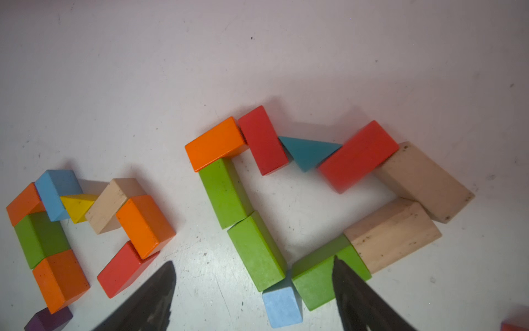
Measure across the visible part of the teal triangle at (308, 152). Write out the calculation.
Real size ≈ 2.8 cm
Edges: (306, 171), (310, 140)
Size in pixels = √((310 - 306)² + (171 - 140)²) = 31 px
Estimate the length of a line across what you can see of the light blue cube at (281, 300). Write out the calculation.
Real size ≈ 3.4 cm
Edges: (265, 305), (299, 295)
Size in pixels = √((299 - 265)² + (305 - 295)²) = 35 px
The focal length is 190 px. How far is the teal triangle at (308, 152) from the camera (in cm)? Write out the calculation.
Depth = focal length · real size / size in pixels = 190 · 2.8 / 31 = 17.2 cm
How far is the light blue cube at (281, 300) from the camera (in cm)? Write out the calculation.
Depth = focal length · real size / size in pixels = 190 · 3.4 / 35 = 18.5 cm
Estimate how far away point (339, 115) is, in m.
0.196
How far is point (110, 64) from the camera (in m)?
0.265
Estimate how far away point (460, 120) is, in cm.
17.4
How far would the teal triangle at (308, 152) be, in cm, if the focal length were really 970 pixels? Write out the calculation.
Depth = focal length · real size / size in pixels = 970 · 2.8 / 31 = 87.6 cm
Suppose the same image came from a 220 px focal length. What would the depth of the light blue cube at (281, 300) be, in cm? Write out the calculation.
Depth = focal length · real size / size in pixels = 220 · 3.4 / 35 = 21.4 cm
